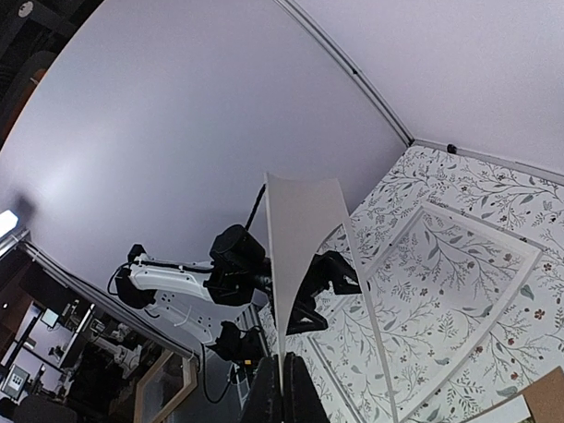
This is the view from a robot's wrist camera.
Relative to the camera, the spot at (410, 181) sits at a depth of 0.80 m.
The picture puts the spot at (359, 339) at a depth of 0.60 m.
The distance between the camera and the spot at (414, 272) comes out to 0.60 m.
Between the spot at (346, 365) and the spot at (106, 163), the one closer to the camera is the spot at (346, 365).
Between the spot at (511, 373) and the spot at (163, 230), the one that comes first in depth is the spot at (511, 373).
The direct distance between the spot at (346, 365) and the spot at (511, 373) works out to 0.33 m.
